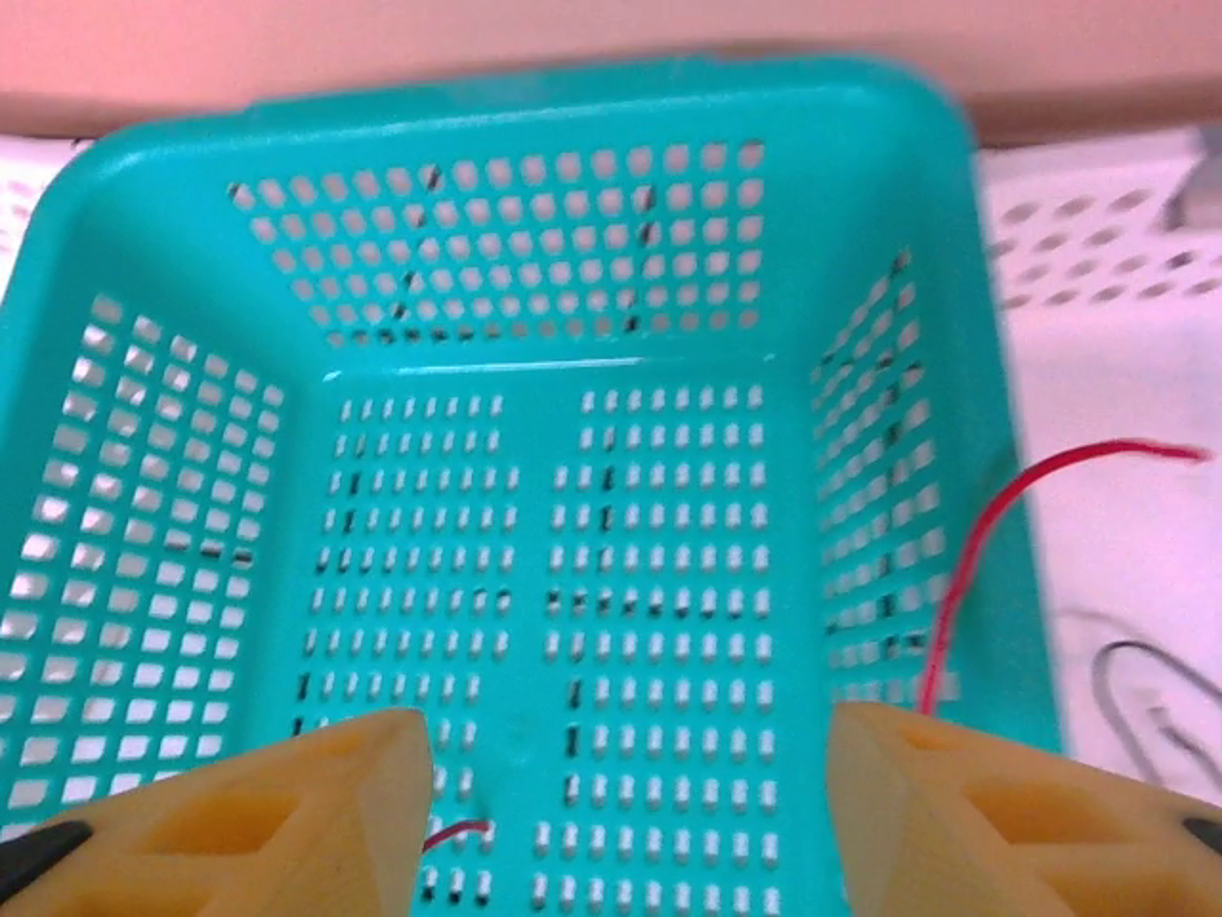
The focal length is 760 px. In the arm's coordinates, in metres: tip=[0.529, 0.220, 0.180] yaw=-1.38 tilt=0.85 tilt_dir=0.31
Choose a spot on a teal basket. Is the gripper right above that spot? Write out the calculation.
Teal basket: pixel (554, 411)
Where the gripper would land: (697, 759)
Gap right in the picture ≈ -0.047 m
Gap up in the picture ≈ 0.125 m
Picture right, in the arm's axes = (cos(yaw), sin(yaw)) = (cos(-1.38), sin(-1.38)) = (0.190, -0.982)
Picture up, in the arm's axes = (-sin(yaw), cos(yaw)) = (0.982, 0.190)
Move = gap right × picture right + gap up × picture up = -0.047 × (0.190, -0.982) + 0.125 × (0.982, 0.190) = (0.114, 0.070) m
Goal = tip + move = (0.529, 0.220) + (0.114, 0.070) = (0.643, 0.290) m
Distance to move = √(0.114² + 0.070²) = 0.134 m
Lined up (within 0.02 m)? 0.134 ≥ 0.02, so no
